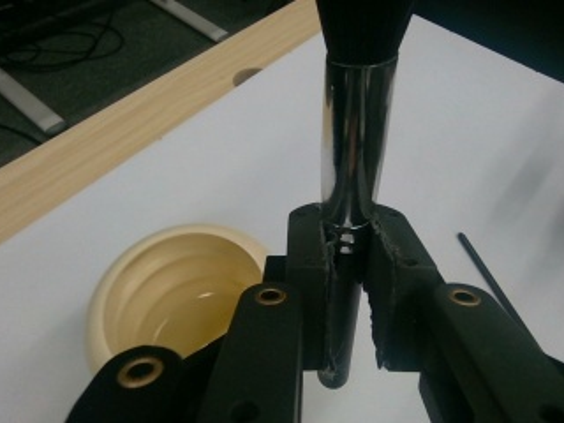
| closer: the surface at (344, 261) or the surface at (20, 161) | surface at (344, 261) |
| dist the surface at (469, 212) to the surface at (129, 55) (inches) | 59.0 |
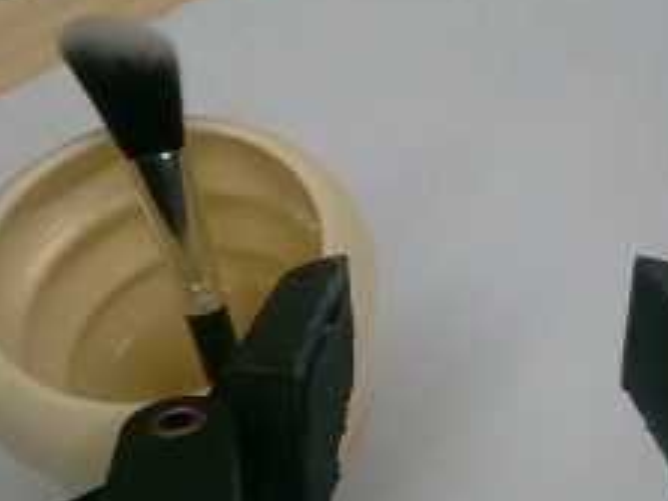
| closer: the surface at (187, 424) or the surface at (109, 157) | surface at (187, 424) |
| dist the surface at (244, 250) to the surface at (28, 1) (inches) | 10.1 |
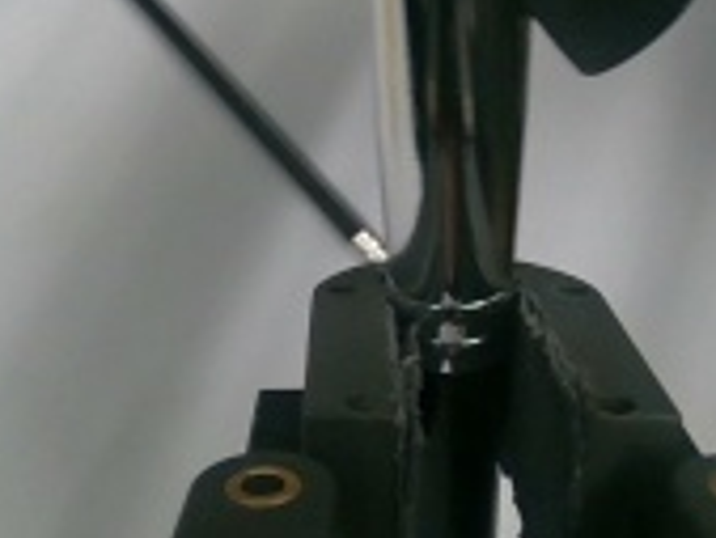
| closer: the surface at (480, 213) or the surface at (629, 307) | surface at (480, 213) |
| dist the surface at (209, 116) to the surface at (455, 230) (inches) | 6.2 |
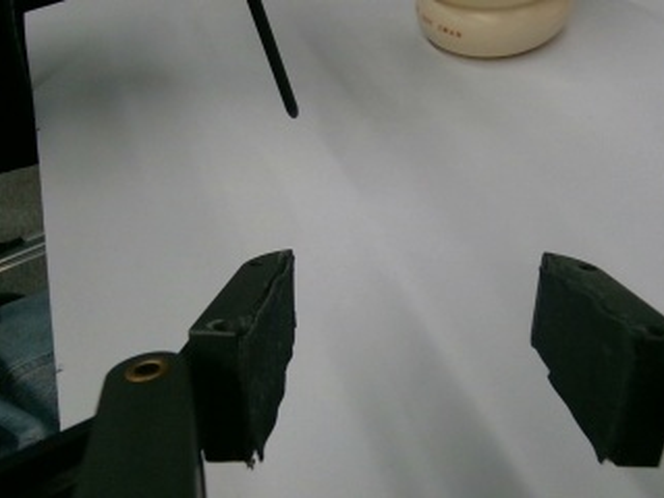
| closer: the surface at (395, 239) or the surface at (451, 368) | surface at (451, 368) |
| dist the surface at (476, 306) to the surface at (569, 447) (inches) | 2.5 |
